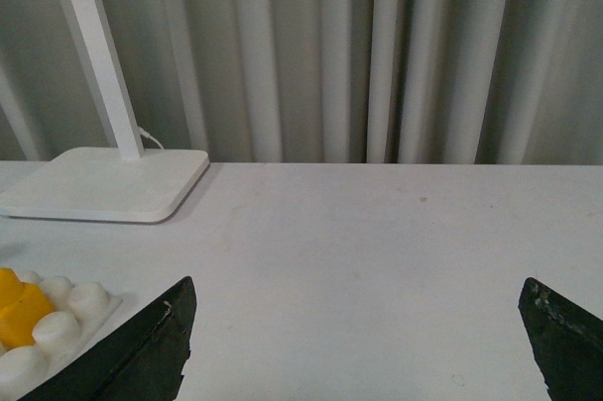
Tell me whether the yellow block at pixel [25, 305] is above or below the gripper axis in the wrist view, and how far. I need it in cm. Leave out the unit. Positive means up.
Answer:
-12.9
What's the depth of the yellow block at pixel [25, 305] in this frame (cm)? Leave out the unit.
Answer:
26.9
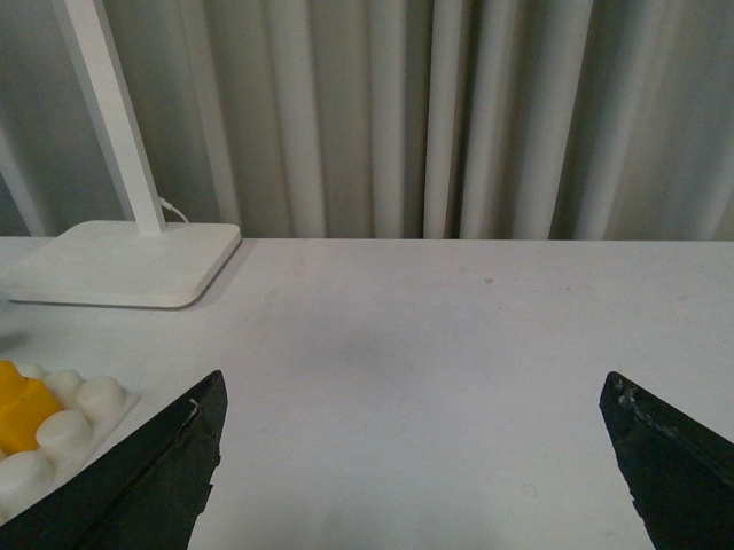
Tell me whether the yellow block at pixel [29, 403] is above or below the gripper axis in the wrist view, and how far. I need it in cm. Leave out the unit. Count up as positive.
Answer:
-12.9
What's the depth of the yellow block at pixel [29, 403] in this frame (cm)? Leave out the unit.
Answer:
26.9
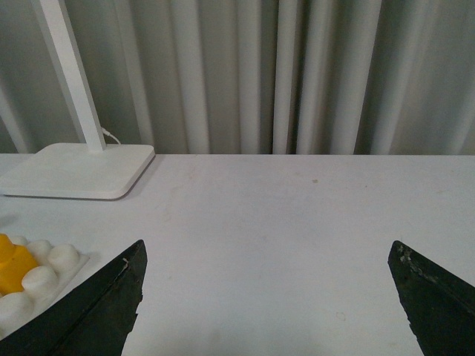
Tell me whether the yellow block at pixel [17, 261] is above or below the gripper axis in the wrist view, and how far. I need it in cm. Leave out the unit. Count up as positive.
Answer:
-12.9
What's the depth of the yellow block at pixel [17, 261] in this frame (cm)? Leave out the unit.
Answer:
26.9
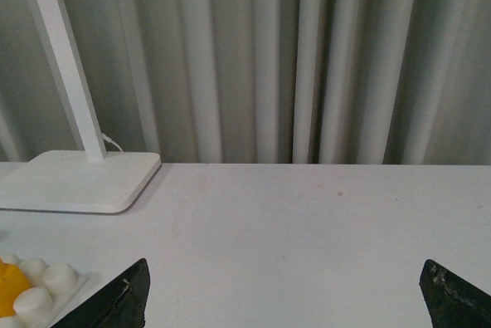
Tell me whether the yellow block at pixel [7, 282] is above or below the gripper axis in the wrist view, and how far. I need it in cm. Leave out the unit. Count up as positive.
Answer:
-12.9
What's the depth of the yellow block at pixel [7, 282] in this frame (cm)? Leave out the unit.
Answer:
26.9
